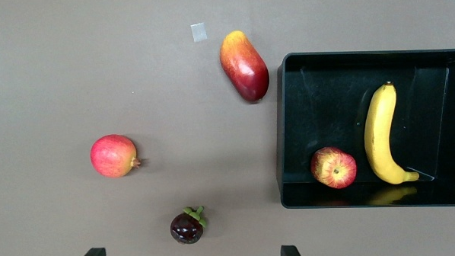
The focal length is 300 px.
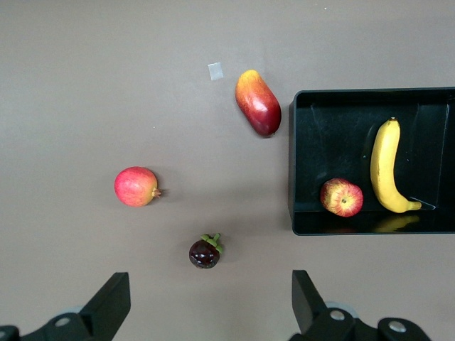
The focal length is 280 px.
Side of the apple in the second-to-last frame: right.
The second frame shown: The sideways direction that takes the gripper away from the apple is left.
